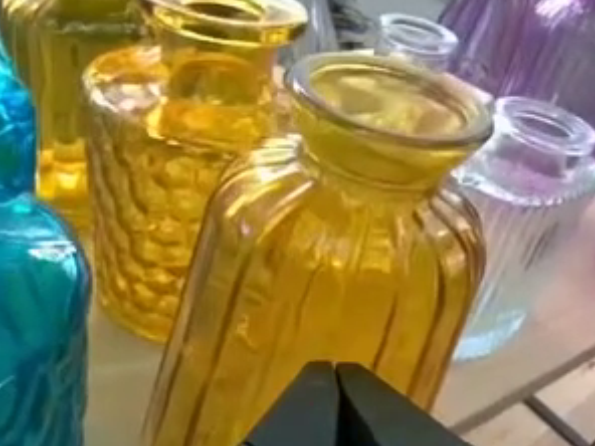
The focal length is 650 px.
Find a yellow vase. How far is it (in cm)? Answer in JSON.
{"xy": [338, 264], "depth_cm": 11.7}
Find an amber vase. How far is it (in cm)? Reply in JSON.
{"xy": [69, 5], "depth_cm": 19.7}
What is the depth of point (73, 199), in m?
0.226
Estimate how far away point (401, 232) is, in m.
0.120
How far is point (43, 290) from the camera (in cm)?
9.1
